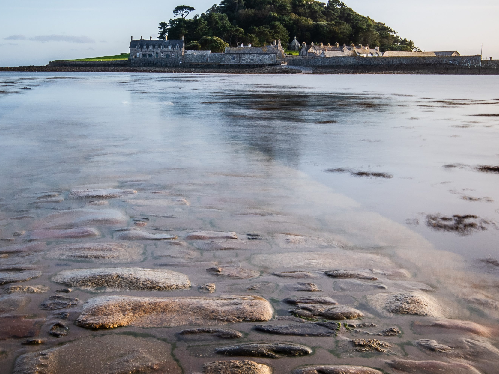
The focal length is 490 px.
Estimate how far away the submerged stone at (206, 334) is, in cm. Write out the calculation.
Edge pixels: (177, 336), (244, 333)
Real size ≈ 37.3 cm
Size in pixels = √((244 - 177)² + (336 - 333)²) = 67 px
Distance = focal length · real size / size in pixels = 490 · 37.3 / 67 = 272.8 cm
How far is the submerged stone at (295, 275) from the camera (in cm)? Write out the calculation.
Edge pixels: (272, 274), (315, 274)
Real size ≈ 31.4 cm
Size in pixels = 315 - 272 = 43 px
Distance = focal length · real size / size in pixels = 490 · 31.4 / 43 = 357.8 cm
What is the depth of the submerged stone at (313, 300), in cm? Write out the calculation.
Edge pixels: (282, 301), (336, 301)
Real size ≈ 35.5 cm
Size in pixels = 336 - 282 = 54 px
Distance = focal length · real size / size in pixels = 490 · 35.5 / 54 = 322.1 cm
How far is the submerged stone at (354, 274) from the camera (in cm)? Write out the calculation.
Edge pixels: (324, 272), (374, 275)
Real size ≈ 37.7 cm
Size in pixels = √((374 - 324)² + (275 - 272)²) = 50 px
Distance = focal length · real size / size in pixels = 490 · 37.7 / 50 = 369.5 cm
